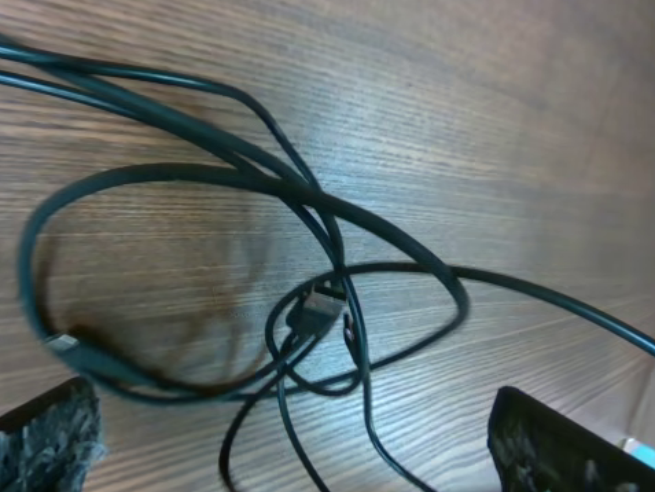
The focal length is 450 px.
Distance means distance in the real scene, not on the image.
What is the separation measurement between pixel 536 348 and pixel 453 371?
0.416 ft

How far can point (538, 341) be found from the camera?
0.41 m

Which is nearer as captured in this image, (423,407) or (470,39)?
(470,39)

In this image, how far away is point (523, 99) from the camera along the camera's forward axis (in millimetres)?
285

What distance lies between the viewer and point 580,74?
0.32 m

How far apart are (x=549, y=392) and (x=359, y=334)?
1.068 ft

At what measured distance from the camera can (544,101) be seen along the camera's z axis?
30.0 cm

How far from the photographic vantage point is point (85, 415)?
0.287 feet

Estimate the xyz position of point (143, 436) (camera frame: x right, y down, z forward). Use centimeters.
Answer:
(-7.8, 8.1, 18.4)

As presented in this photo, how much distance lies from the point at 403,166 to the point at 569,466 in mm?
180

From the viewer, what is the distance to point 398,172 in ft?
0.77

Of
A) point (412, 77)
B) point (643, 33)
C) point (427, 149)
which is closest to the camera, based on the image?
point (412, 77)

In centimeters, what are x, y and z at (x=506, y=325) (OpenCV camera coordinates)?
(14.1, 6.3, 36.2)

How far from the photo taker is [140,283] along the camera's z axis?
164mm

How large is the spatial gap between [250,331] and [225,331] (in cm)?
1.3

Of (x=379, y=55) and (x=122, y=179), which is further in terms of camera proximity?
(x=379, y=55)

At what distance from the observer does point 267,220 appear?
191 mm

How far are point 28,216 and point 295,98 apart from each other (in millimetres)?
108

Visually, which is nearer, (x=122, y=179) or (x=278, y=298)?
(x=122, y=179)

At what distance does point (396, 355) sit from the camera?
281 millimetres

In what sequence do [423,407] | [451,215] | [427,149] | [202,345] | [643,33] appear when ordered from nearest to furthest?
1. [202,345]
2. [427,149]
3. [451,215]
4. [423,407]
5. [643,33]

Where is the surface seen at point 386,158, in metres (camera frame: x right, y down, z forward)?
(0.029, -0.044, 0.225)

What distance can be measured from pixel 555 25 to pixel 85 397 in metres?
0.32
